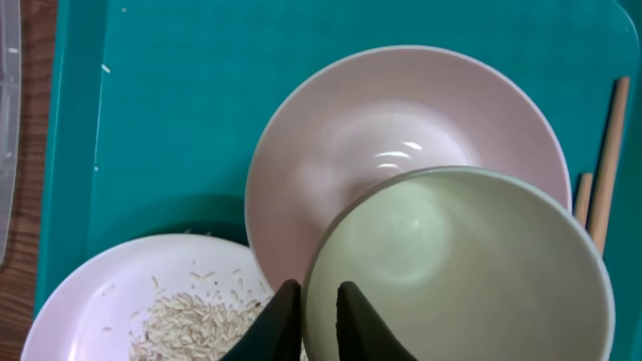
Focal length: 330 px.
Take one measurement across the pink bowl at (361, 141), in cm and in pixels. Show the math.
True size ≈ 10.9 cm
Edges: (246, 190), (538, 110)
Apparent size = sqrt((538 - 246)^2 + (190 - 110)^2) = 303 px
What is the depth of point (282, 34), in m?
0.169
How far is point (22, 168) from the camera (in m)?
0.188
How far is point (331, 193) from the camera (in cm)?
15.6
